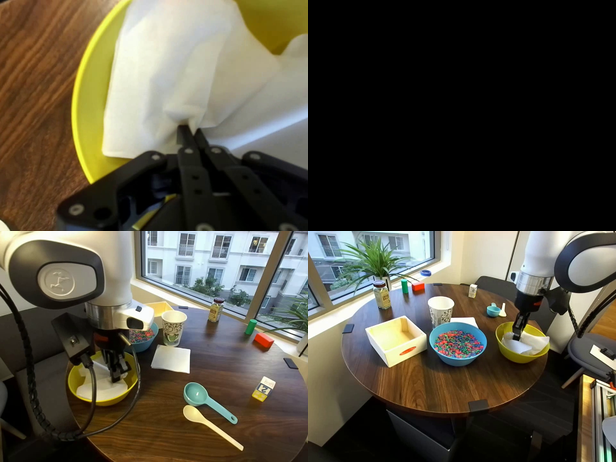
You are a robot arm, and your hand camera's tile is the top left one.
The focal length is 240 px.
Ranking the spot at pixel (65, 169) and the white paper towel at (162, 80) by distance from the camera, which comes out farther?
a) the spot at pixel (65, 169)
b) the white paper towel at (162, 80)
a
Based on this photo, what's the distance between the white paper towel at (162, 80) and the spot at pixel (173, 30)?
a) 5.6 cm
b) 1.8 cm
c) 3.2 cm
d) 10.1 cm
c
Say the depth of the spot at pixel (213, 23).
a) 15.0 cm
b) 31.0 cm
a
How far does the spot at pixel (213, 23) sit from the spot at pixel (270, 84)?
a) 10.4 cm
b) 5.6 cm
b
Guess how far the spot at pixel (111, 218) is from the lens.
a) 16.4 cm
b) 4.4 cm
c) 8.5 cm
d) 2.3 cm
c
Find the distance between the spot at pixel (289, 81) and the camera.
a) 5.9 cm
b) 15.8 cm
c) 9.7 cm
b
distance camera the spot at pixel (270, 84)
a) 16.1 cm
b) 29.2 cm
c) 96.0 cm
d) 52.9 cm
a
